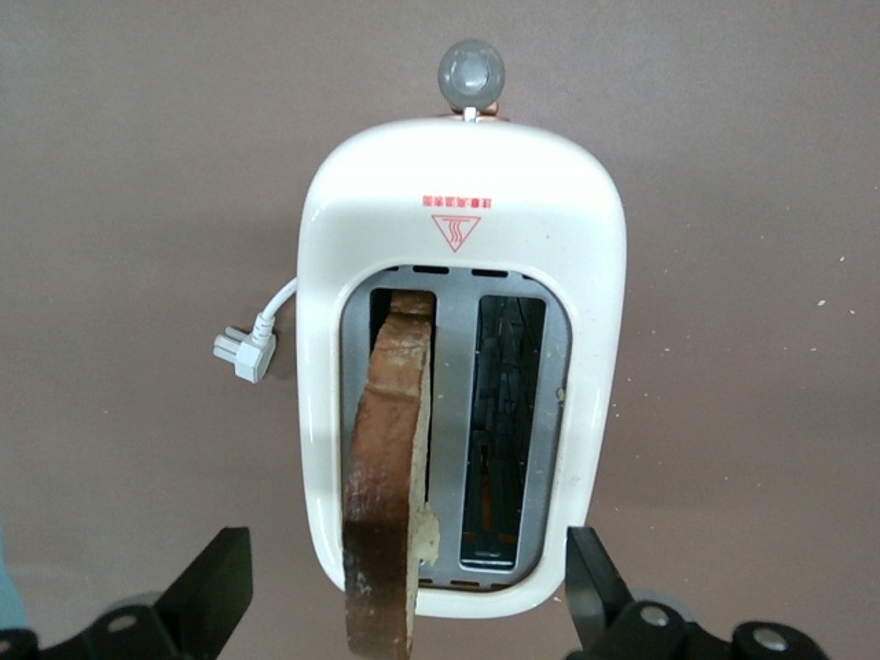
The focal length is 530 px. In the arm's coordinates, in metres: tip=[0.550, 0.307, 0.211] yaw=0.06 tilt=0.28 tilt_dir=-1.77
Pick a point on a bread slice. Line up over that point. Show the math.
Bread slice: pixel (387, 481)
Going straight down, the gripper lands at: (411, 537)
Error right in the image ≈ -0.004 m
Error up in the image ≈ 0.027 m
Image right, in the arm's axes = (cos(yaw), sin(yaw)) = (cos(0.06), sin(0.06)) = (0.998, 0.060)
Image up, in the arm's axes = (-sin(yaw), cos(yaw)) = (-0.060, 0.998)
Move = error right × image right + error up × image up = -0.004 × (0.998, 0.060) + 0.027 × (-0.060, 0.998) = (-0.006, 0.027) m
Target = tip + move = (0.550, 0.307) + (-0.006, 0.027) = (0.544, 0.334) m
Distance to move = √((-0.006)² + 0.027²) = 0.028 m
Lined up to begin with (within 0.02 m)? 0.028 ≥ 0.02, so no
